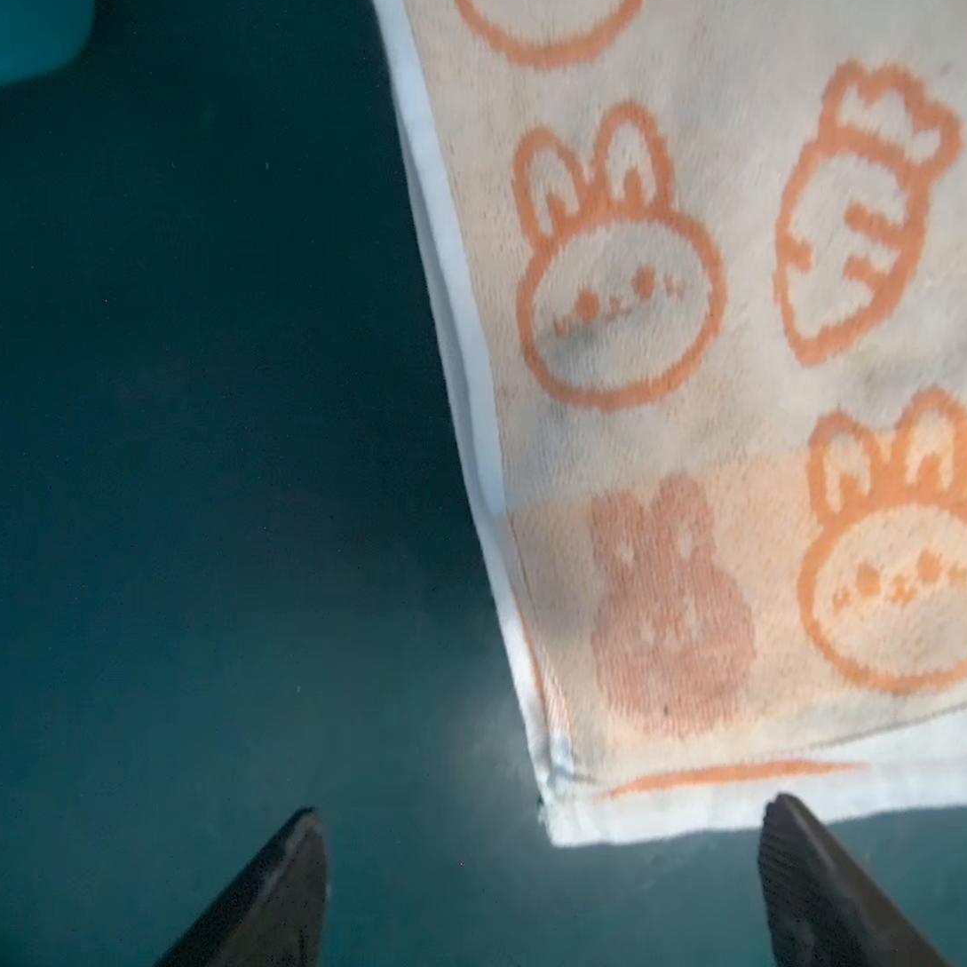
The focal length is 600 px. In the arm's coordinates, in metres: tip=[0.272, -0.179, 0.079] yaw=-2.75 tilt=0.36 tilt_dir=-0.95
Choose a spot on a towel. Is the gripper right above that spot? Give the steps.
Towel: pixel (897, 318)
Where the gripper would land: (556, 642)
Offset right in the picture ≈ 0.079 m
Offset up in the picture ≈ 0.077 m
Picture right, in the arm's axes = (cos(yaw), sin(yaw)) = (cos(-2.75), sin(-2.75)) = (-0.924, -0.382)
Picture up, in the arm's axes = (-sin(yaw), cos(yaw)) = (0.382, -0.924)
Move = offset right * picture right + offset up * picture up = 0.079 * (-0.924, -0.382) + 0.077 * (0.382, -0.924) = (-0.044, -0.101) m
Goal = tip + move = (0.272, -0.179) + (-0.044, -0.101) = (0.228, -0.280) m
Distance to move = sqrt((-0.044)^2 + (-0.101)^2) = 0.110 m
Lined up (within 0.02 m)? 0.110 >= 0.02, so no
